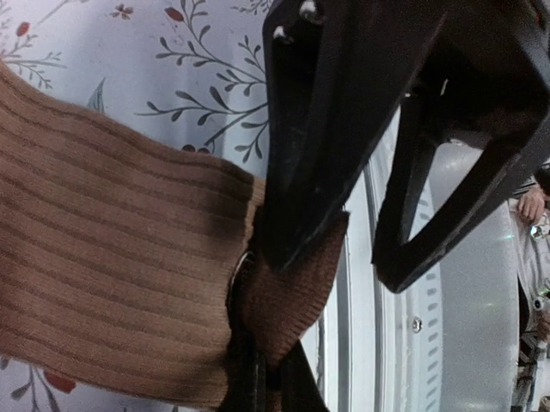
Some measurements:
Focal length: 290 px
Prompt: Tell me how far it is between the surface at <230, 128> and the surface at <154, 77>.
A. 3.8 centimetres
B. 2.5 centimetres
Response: A

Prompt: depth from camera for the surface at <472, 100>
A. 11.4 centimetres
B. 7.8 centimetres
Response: B

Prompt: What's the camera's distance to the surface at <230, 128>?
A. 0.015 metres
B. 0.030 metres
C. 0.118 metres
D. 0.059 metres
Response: C

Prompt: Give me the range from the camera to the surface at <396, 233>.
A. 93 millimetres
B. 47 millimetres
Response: A

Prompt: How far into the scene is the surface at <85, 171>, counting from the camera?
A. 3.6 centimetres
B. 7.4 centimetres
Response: B

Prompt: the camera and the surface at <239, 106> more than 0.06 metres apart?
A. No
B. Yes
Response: B

